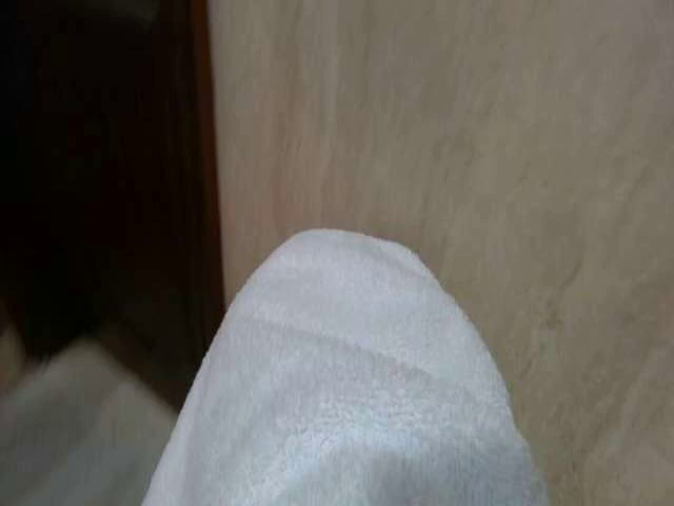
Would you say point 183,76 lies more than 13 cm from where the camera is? yes
